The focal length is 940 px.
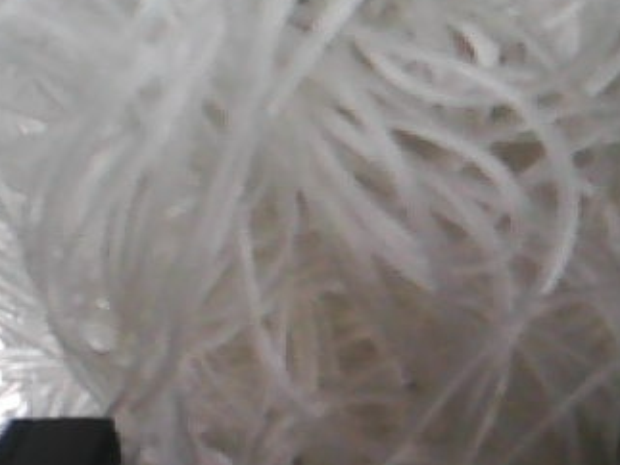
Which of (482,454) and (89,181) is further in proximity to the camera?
(89,181)

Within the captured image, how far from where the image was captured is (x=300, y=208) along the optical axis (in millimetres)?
113

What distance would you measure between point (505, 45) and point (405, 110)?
1.7 centimetres

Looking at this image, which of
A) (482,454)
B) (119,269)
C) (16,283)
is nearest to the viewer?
(482,454)

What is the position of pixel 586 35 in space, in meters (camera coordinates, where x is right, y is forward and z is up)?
(0.035, 0.118, 0.025)

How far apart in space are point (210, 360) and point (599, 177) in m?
0.05

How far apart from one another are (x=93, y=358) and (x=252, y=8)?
52 mm

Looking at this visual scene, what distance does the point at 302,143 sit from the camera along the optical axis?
0.370ft

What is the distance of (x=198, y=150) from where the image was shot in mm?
118

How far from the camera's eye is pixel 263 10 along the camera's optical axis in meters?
0.11

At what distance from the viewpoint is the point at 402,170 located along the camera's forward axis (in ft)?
0.37

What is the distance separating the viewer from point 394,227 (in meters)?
0.11

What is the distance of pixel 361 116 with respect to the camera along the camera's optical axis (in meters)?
0.11

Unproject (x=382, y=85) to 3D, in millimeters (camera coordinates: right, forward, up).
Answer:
(9, 115, 18)

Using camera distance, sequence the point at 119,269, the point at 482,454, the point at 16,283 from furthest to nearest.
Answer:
the point at 16,283 → the point at 119,269 → the point at 482,454

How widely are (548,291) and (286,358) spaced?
0.106 ft

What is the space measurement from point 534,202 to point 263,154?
0.03 m

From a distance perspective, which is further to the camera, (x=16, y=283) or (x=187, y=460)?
(x=16, y=283)

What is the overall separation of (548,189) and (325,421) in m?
0.04

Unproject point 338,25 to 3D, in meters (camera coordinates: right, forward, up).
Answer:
(0.003, 0.113, 0.025)

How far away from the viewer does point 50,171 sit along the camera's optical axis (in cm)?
13.0

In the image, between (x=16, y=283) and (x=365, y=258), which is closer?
(x=365, y=258)

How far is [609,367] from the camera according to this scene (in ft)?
0.34
